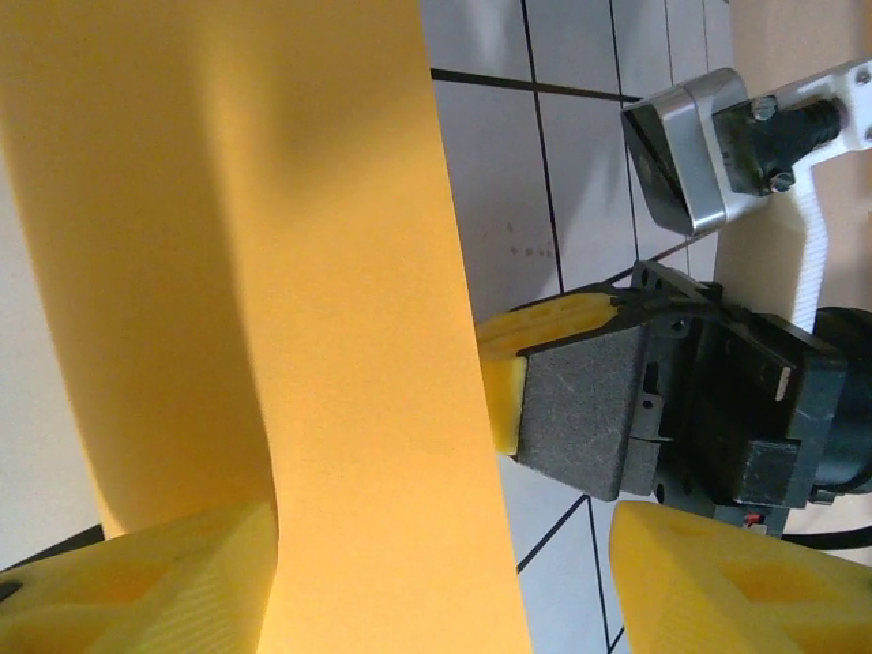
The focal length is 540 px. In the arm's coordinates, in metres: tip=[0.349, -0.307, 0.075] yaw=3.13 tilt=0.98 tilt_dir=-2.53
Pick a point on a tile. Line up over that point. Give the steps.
Tile: pixel (488, 123)
Spot straight below the gripper: (244, 473)
Error right in the picture ≈ 0.101 m
Error up in the picture ≈ 0.122 m
Picture right, in the arm's axes = (cos(yaw), sin(yaw)) = (cos(3.13), sin(3.13)) = (-1.000, 0.012)
Picture up, in the arm's axes = (-sin(yaw), cos(yaw)) = (-0.012, -1.000)
Move = error right × picture right + error up × picture up = 0.101 × (-1.000, 0.012) + 0.122 × (-0.012, -1.000) = (-0.102, -0.121) m
Goal = tip + move = (0.349, -0.307) + (-0.102, -0.121) = (0.247, -0.428) m
Distance to move = √((-0.102)² + (-0.121)²) = 0.158 m
Already lined up (within 0.02 m)? 0.158 ≥ 0.02, so no
